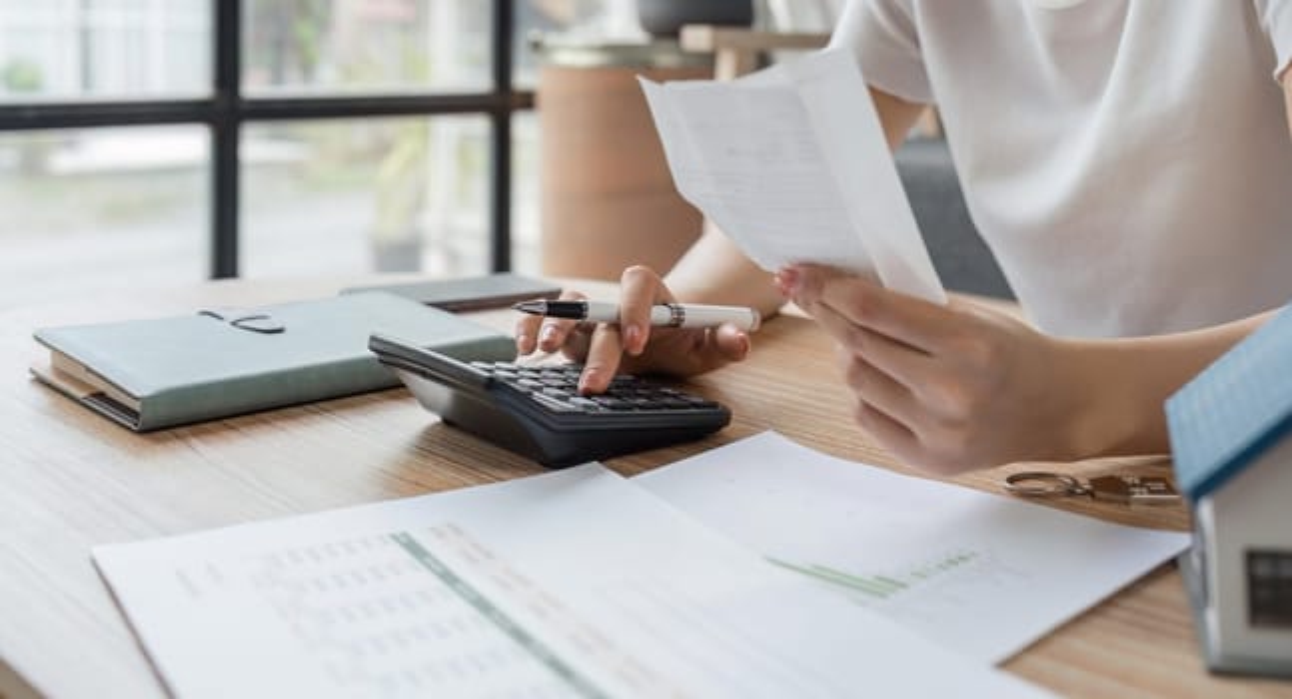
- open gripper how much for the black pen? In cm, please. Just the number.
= 0.9
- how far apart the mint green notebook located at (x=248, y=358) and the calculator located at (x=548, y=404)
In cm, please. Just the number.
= 19.3
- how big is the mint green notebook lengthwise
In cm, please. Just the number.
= 23.7
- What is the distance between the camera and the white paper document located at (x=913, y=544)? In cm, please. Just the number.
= 97.4
